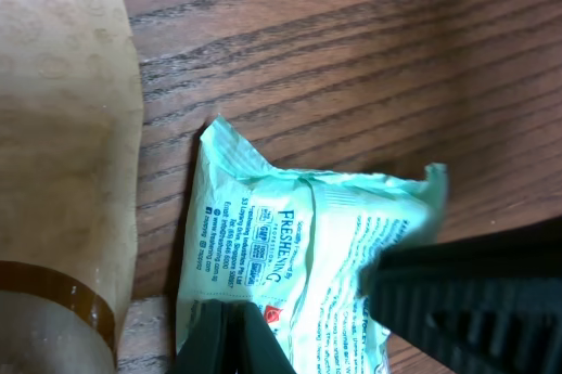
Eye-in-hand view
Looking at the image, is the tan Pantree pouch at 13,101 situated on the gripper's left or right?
left
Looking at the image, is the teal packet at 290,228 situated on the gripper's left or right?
right
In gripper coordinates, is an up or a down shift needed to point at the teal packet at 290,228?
up
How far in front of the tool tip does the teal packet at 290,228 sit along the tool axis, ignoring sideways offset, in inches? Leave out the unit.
0.5
